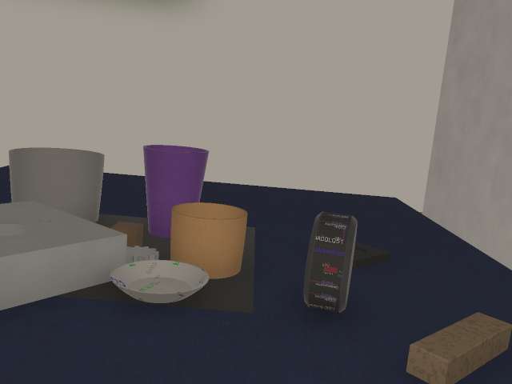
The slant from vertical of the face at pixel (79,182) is 3°.
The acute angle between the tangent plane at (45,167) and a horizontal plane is 88°.
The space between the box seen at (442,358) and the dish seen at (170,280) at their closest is 6.9 in.
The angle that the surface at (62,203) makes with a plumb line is 4°.
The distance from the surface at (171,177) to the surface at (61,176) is 5.3 in.
